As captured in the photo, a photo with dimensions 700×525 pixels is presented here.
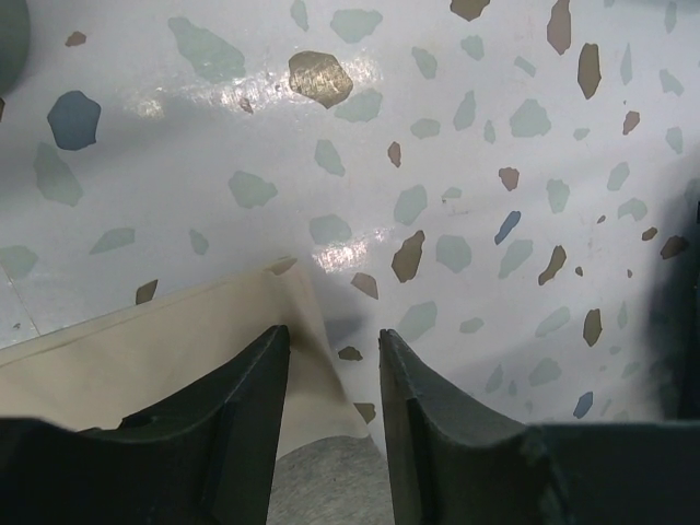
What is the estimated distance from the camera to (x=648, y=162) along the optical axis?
195mm

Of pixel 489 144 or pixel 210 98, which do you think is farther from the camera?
pixel 489 144

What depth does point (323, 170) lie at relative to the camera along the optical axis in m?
0.14

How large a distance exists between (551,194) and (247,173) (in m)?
0.13

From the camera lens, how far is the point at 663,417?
10.05 inches

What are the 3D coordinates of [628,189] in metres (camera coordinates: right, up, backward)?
(0.126, 0.035, -0.195)

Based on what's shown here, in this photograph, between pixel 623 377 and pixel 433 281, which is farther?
pixel 623 377

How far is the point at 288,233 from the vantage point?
14.4 centimetres

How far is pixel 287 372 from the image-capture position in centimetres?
13.9

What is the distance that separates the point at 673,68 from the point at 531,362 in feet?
0.48

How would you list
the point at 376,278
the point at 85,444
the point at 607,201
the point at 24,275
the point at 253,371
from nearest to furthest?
the point at 85,444 → the point at 253,371 → the point at 24,275 → the point at 376,278 → the point at 607,201

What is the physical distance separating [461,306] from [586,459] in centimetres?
15.0

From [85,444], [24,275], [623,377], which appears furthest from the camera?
[623,377]

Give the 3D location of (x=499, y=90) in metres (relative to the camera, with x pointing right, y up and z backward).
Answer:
(0.053, 0.066, -0.158)

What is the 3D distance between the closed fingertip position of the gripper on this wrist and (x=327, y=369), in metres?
0.02

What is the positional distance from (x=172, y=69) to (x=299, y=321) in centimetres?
8.8

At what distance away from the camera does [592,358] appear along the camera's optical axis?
0.22 m

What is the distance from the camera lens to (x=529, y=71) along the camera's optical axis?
0.16 metres

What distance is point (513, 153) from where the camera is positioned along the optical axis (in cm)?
16.8

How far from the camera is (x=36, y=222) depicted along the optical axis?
11.8 centimetres

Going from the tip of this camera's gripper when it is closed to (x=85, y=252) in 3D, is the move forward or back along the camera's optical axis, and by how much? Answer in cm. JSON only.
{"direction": "back", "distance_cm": 2.4}

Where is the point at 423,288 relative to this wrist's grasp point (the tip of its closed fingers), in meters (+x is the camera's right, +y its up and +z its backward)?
(0.035, 0.016, -0.021)

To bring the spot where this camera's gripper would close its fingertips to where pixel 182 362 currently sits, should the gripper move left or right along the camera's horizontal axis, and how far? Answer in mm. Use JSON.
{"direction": "left", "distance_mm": 51}

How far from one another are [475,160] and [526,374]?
4.23 inches

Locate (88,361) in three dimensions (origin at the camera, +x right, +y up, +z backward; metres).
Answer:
(-0.084, -0.030, -0.133)

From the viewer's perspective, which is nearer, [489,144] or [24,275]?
[24,275]

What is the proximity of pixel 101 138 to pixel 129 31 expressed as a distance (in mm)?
30
